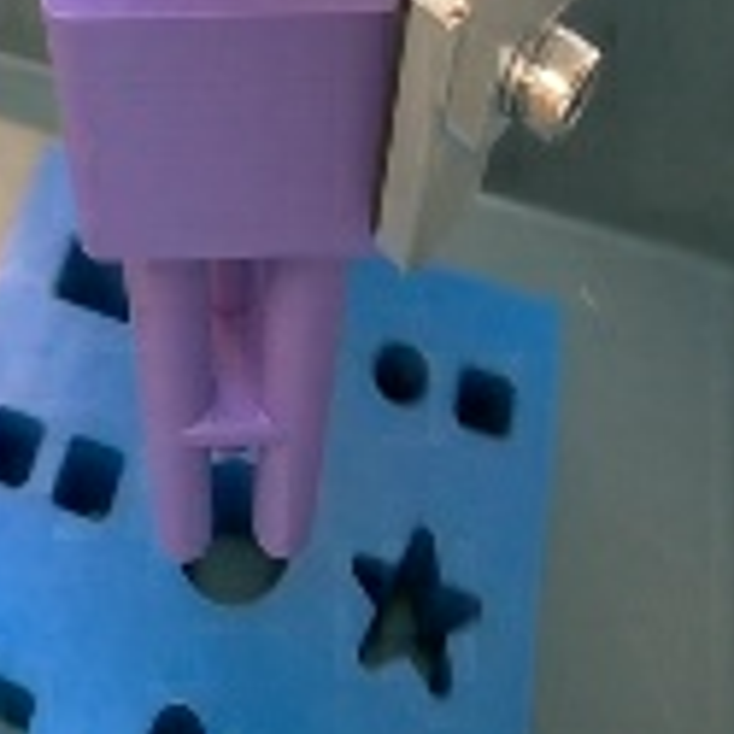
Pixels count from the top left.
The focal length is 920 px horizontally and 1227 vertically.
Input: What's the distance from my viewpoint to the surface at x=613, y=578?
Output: Approximately 402 mm.
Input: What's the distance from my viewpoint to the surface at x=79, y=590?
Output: Approximately 316 mm.
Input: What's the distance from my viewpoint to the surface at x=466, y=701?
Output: Approximately 321 mm.
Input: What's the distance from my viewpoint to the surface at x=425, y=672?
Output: Approximately 368 mm.
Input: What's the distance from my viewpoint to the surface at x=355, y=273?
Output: Approximately 384 mm.
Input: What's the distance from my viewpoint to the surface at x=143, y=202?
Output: Approximately 138 mm.
